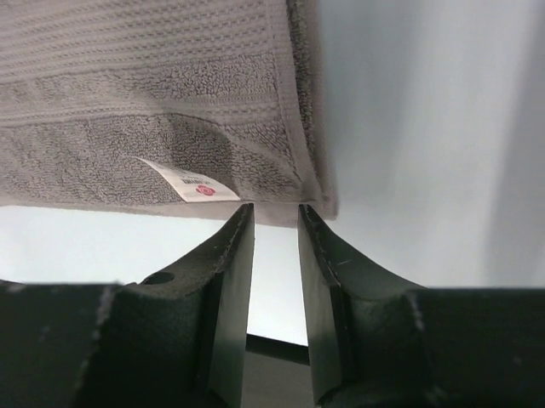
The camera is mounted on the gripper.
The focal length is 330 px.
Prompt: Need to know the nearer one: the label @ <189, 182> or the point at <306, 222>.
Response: Closer: the point at <306, 222>

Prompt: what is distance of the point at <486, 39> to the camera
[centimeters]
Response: 11.4cm.

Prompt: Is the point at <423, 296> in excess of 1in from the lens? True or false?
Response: true

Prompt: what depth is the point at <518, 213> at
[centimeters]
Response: Somewhere near 13.7cm.

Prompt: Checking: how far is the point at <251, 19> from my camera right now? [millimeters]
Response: The depth is 139mm.

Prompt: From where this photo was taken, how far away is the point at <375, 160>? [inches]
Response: Somewhere near 5.8in.

